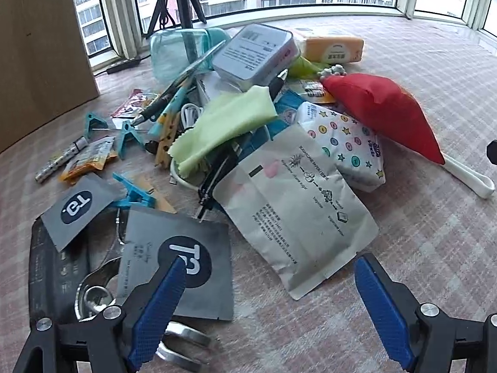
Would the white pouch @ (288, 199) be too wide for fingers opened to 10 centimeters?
no
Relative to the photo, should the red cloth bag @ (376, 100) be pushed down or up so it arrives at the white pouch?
down
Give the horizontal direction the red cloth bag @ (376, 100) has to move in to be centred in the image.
left
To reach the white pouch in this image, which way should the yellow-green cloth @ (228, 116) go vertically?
down
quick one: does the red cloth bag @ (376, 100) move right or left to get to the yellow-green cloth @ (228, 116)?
left
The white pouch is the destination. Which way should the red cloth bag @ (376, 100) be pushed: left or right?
left
